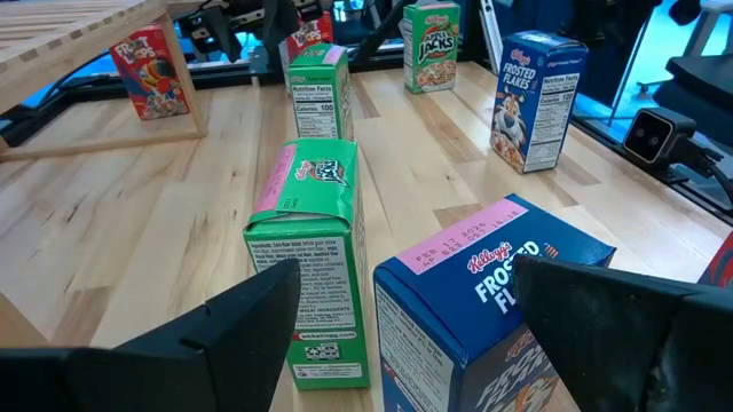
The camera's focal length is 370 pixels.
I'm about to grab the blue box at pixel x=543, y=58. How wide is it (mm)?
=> 74
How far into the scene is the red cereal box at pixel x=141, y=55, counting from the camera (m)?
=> 0.511
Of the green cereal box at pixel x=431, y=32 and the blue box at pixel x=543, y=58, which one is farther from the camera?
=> green cereal box
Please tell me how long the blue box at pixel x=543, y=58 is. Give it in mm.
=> 131
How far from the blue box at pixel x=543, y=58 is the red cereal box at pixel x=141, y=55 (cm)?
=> 51.4
